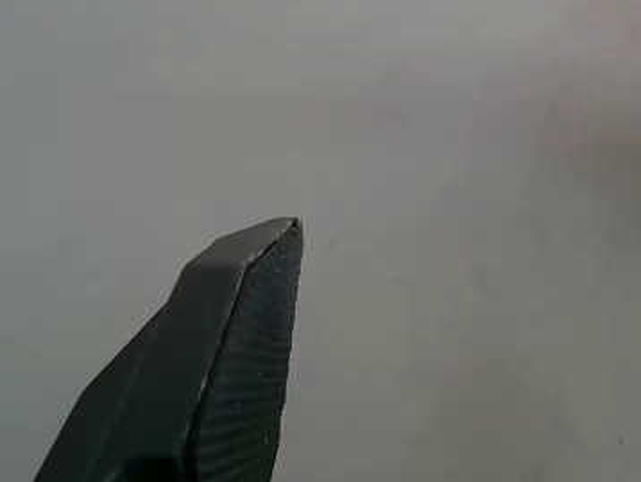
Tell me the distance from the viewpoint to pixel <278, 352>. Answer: 8.7 cm
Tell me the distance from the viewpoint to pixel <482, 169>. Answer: 19.5 cm
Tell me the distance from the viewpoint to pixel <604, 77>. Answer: 21.8 cm
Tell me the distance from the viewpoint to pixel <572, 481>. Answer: 13.7 cm
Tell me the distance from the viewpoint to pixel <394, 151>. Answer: 20.3 cm
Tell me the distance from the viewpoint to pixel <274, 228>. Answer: 9.3 cm
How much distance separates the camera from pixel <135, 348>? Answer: 7.0 cm
